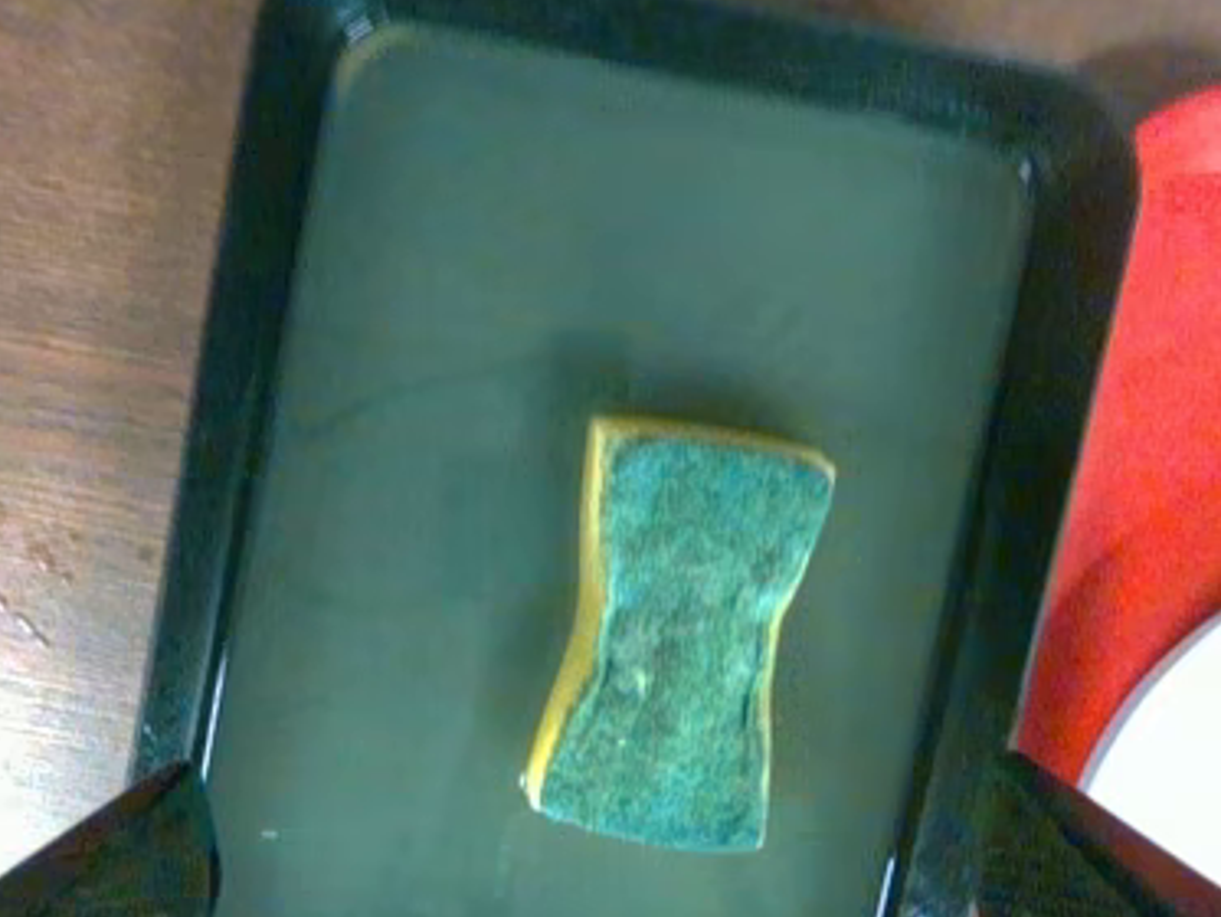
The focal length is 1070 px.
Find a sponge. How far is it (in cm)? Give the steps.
Position in the image: (705, 499)
Edge pixels: (640, 839), (716, 430)
Size in the image = sqrt((716 - 640)^2 + (839 - 430)^2) = 416 px
Actual size ≈ 9.5 cm
Depth = focal length * actual size / size in the image = 1070 * 9.5 / 416 = 24.4 cm
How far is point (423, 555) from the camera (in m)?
0.26
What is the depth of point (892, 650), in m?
0.27
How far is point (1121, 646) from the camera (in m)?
0.27
